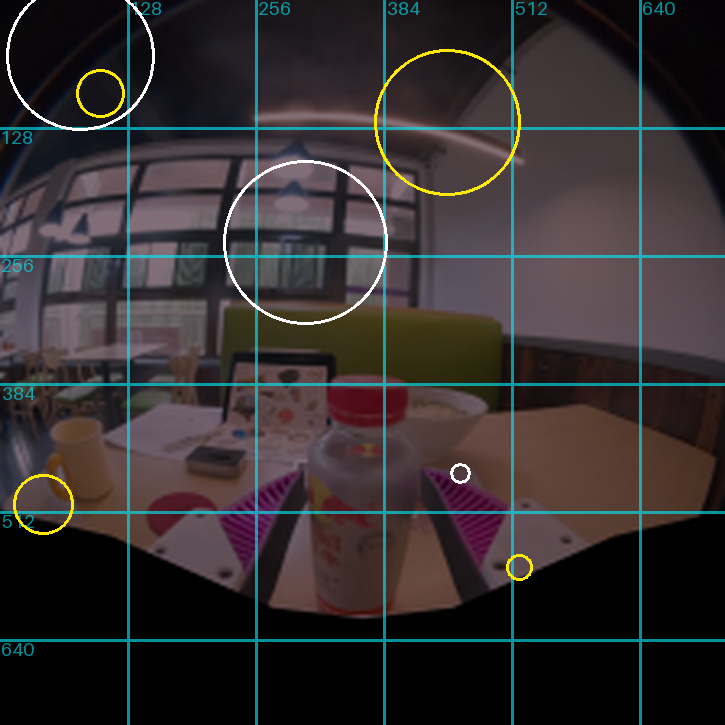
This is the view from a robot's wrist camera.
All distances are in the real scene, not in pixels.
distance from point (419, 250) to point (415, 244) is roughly 9.0 centimeters
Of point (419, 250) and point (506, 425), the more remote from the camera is point (419, 250).
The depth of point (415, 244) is 290.1 centimeters.
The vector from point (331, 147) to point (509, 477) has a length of 329.7 centimeters.
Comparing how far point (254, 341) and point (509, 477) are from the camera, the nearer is point (509, 477).
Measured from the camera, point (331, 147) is 241.5 centimeters away.
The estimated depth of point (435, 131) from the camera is 79.0 centimeters.
